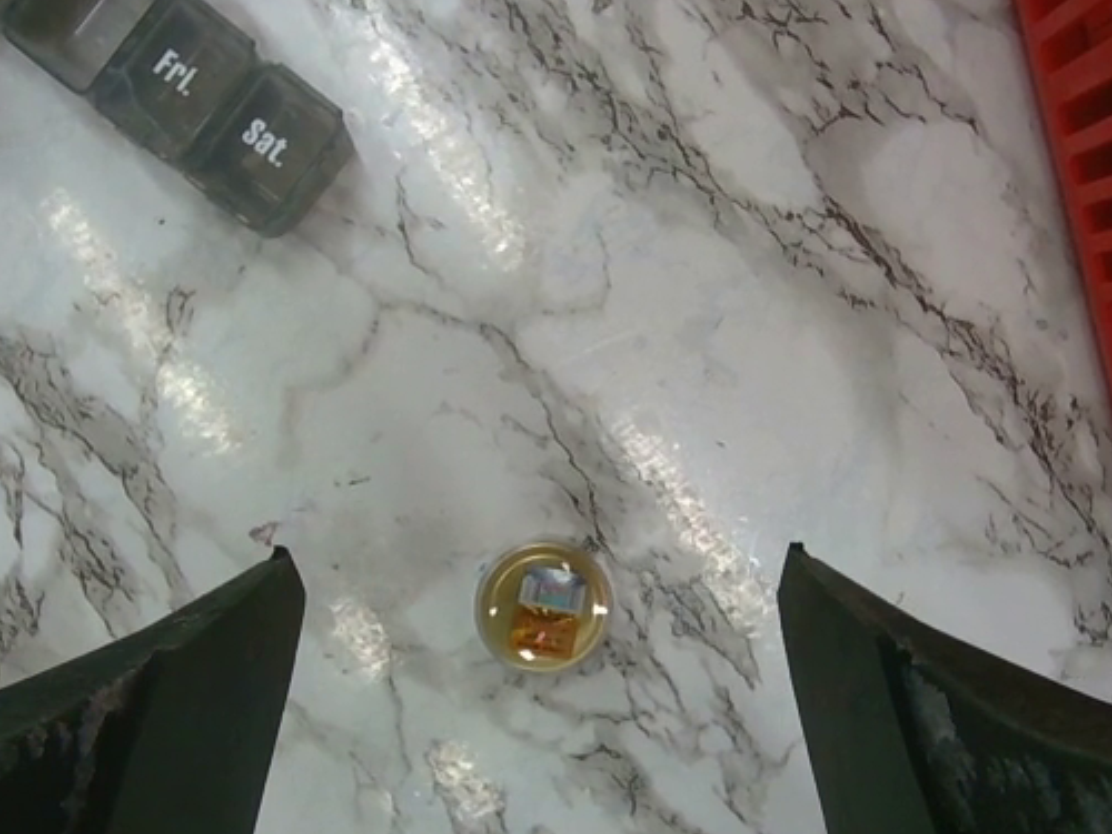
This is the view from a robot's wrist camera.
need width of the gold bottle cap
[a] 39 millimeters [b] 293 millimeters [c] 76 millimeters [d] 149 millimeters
a
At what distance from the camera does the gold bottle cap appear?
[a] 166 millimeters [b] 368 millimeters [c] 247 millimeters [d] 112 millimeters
c
